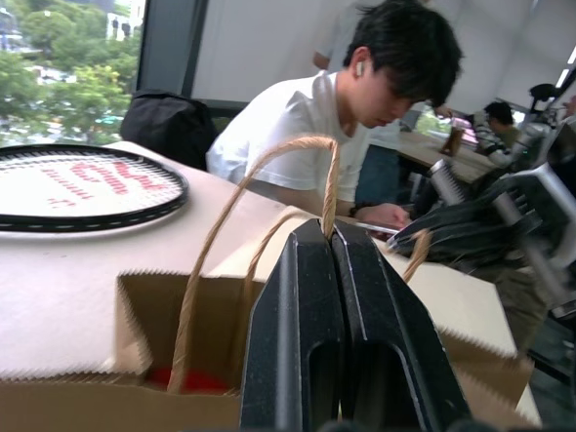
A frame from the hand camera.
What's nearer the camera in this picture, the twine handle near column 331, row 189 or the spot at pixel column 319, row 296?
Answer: spot at pixel column 319, row 296
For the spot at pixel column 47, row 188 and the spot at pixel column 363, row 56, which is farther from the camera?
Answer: spot at pixel column 363, row 56
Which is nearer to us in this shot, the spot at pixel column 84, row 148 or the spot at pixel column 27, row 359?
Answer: spot at pixel column 27, row 359
